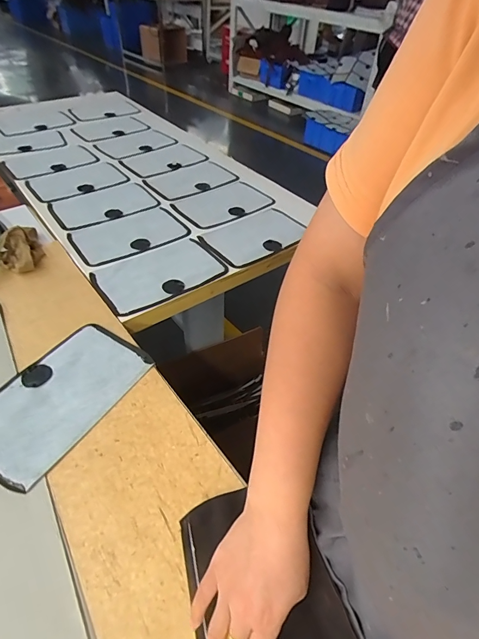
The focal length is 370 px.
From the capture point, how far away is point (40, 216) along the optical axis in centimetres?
78.0

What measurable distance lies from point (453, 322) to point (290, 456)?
7.70 inches

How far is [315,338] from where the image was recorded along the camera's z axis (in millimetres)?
291

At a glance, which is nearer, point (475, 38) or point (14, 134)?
point (475, 38)

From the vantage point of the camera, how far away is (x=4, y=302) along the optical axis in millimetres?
592

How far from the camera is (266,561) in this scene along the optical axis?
28.9cm

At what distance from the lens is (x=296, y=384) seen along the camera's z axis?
294 mm

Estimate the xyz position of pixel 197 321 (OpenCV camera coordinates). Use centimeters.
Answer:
(-13.4, 0.8, 117.2)

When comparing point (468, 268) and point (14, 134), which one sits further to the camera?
point (14, 134)

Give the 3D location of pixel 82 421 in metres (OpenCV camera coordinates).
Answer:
(-0.196, 0.127, 0.459)

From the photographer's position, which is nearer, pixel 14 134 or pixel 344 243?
pixel 344 243

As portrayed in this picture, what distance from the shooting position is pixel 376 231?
193 millimetres

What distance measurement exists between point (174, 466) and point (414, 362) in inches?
13.72

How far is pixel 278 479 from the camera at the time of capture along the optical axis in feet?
0.976

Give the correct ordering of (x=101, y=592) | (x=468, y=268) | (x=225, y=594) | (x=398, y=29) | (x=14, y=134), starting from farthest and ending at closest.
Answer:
(x=398, y=29), (x=14, y=134), (x=101, y=592), (x=225, y=594), (x=468, y=268)

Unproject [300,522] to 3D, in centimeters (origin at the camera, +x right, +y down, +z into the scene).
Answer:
(4.8, 16.2, 29.4)

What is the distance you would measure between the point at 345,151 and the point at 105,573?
425 millimetres

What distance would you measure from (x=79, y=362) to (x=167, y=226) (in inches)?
14.81

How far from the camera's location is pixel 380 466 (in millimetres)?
166

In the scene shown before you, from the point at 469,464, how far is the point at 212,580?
0.266m

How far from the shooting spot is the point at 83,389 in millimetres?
487

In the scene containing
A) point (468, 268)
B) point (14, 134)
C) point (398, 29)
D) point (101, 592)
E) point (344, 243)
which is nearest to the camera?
point (468, 268)

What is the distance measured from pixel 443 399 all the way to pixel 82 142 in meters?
1.195
